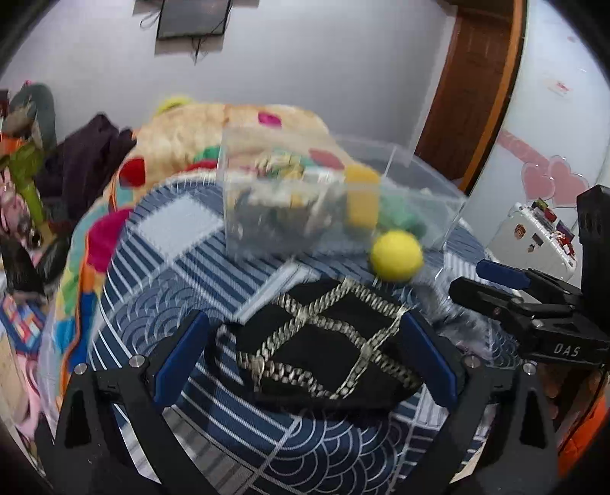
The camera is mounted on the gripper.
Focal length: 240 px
When the spot at pixel (200,88) and the spot at pixel (162,310) are compared by distance to the camera, the closer is the spot at pixel (162,310).
Checking the spot at pixel (460,267) against the spot at pixel (219,132), the one with less depth is the spot at pixel (460,267).
Compared with the spot at pixel (351,111), the spot at pixel (400,125) is farther from the lens by 11 inches.
The depth of the spot at pixel (216,212) is 9 inches.
The spot at pixel (460,267) lies at a distance from the spot at pixel (400,125) of about 84 inches.
